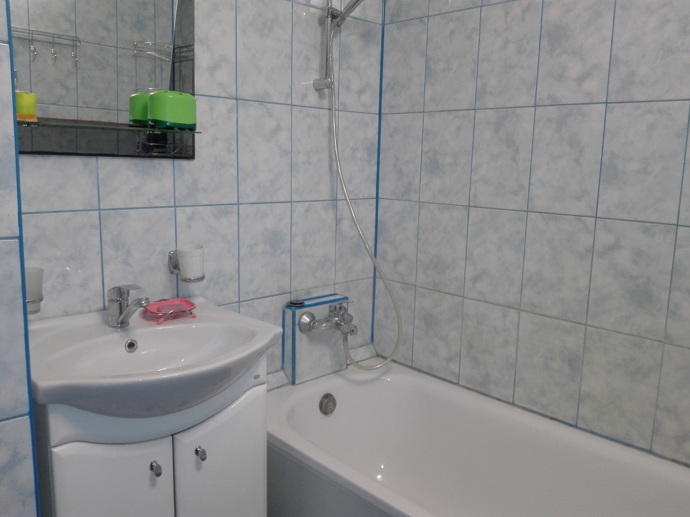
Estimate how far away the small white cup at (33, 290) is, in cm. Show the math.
Edges: (34, 266), (34, 314)
Physical span ≈ 10.2 cm
Span in the image = 314 − 266 = 48 px
Focal length ≈ 540 px
Distance from the camera = focal length × physical span ÷ span in the image = 540 × 10.2 ÷ 48 = 114.8 cm
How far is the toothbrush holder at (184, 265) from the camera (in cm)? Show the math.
Edges: (186, 245), (186, 282)
Physical span ≈ 10.0 cm
Span in the image = 282 − 245 = 37 px
Distance from the camera = focal length × physical span ÷ span in the image = 540 × 10.0 ÷ 37 = 145.9 cm
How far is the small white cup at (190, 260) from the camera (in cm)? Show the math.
Edges: (188, 244), (188, 280)
Physical span ≈ 9.5 cm
Span in the image = 280 − 244 = 36 px
Distance from the camera = focal length × physical span ÷ span in the image = 540 × 9.5 ÷ 36 = 142.5 cm
